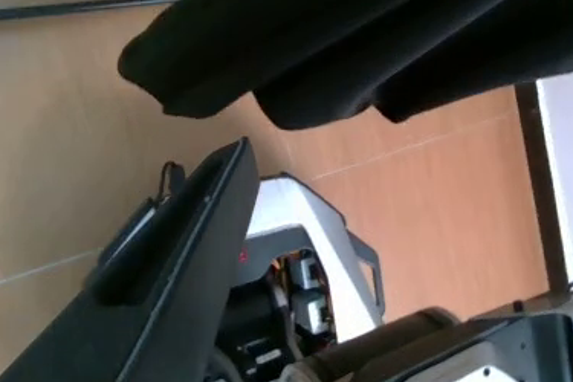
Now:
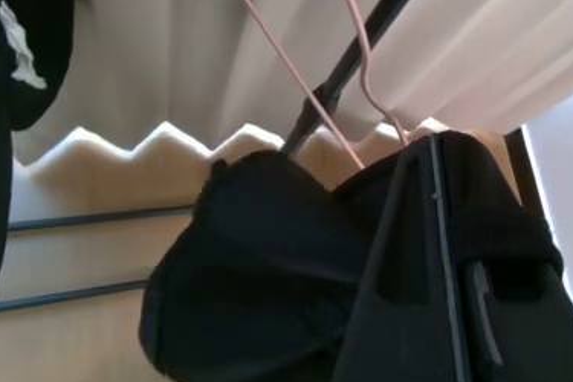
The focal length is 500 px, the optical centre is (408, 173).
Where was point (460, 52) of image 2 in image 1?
out of view
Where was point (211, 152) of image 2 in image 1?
out of view
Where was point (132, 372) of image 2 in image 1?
[93, 104]
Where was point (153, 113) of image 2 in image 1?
out of view
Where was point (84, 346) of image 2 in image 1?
[31, 75]
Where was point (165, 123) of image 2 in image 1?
out of view
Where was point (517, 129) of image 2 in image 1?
out of view
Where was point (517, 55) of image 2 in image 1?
out of view
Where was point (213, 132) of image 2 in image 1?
out of view
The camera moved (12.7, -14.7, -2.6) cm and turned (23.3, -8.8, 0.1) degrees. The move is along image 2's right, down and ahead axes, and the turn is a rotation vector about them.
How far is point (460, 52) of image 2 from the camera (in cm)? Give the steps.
Match in image 1: out of view, so can't triangulate
Estimated depth ≈ 102.4 cm
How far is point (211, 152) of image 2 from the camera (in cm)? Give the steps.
Match in image 1: out of view, so can't triangulate
Estimated depth ≈ 127.2 cm
